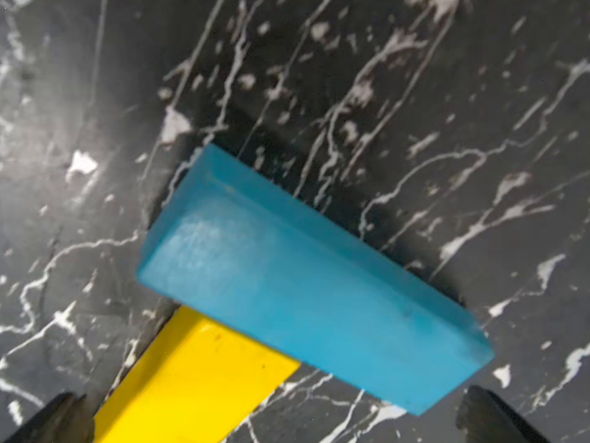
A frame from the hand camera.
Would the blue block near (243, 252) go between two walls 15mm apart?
No.
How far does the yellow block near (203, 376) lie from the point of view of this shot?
104mm.
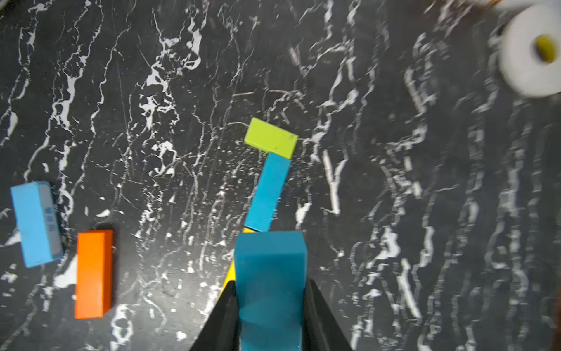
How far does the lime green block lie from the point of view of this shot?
243mm.
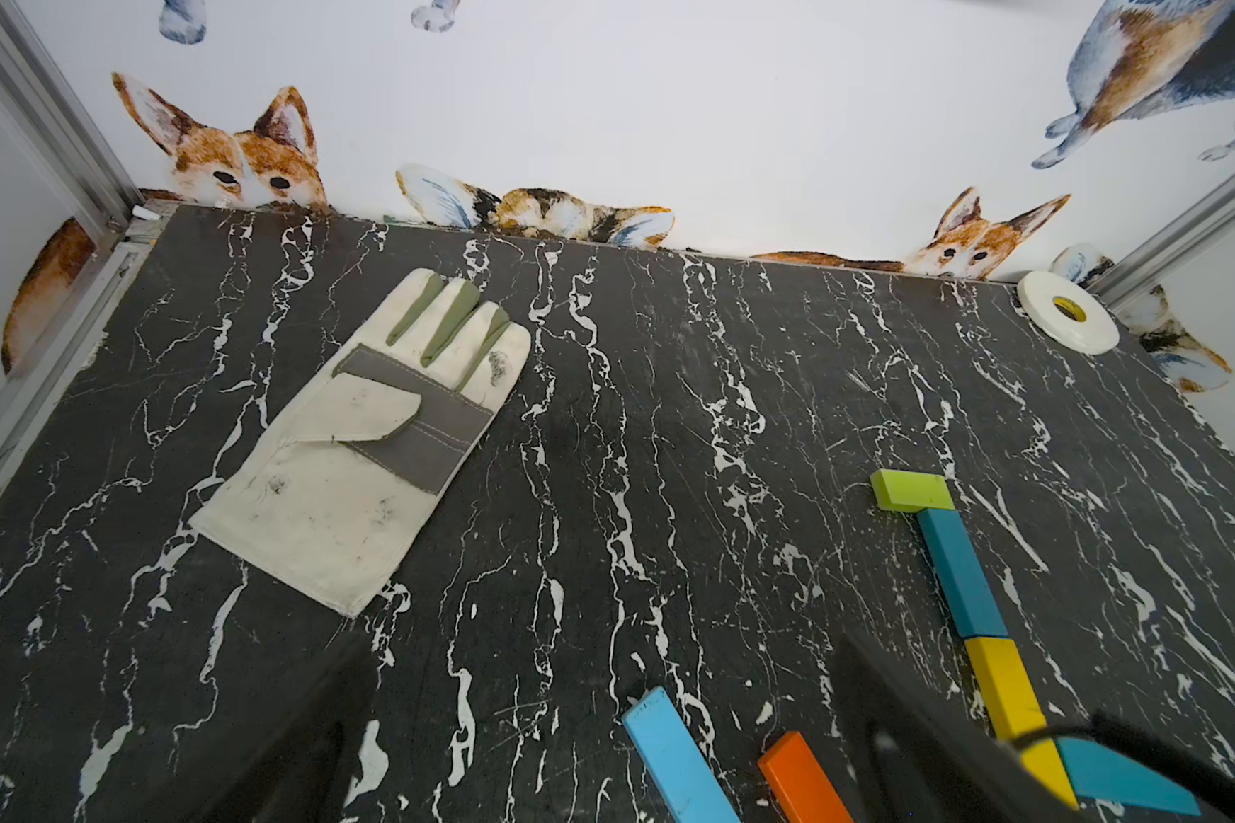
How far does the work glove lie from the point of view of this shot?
316mm.
